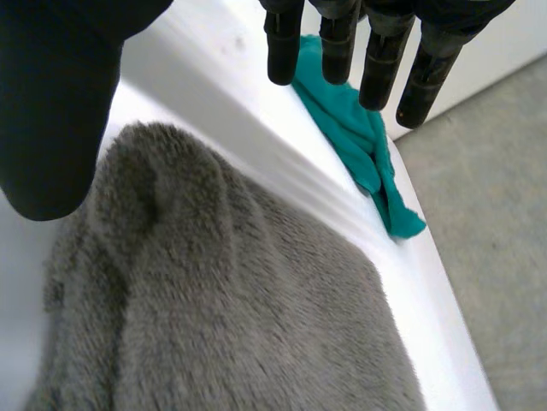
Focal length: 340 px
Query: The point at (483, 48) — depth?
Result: 70.6 centimetres
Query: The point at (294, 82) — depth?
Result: 45.2 centimetres
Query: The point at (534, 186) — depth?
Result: 63.4 centimetres
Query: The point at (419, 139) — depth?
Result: 86.2 centimetres
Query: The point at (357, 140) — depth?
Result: 48.3 centimetres
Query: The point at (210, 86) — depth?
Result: 29.8 centimetres
